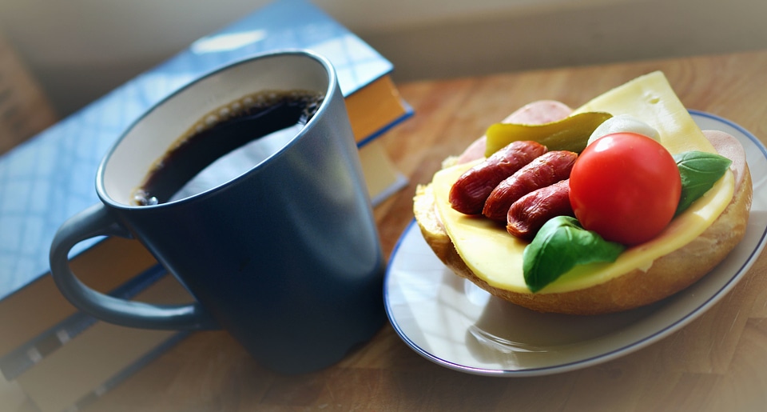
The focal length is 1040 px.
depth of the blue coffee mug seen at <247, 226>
About 0.341 meters.
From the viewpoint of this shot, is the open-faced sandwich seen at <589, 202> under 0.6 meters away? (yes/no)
Yes.
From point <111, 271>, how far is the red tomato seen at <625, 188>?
About 0.210 meters.
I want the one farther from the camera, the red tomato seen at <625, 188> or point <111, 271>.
Point <111, 271>.
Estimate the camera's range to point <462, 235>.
About 0.348 meters.
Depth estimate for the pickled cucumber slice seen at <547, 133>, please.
About 0.370 meters.
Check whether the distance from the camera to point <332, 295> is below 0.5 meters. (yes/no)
Yes.
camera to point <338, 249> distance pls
About 0.371 meters.
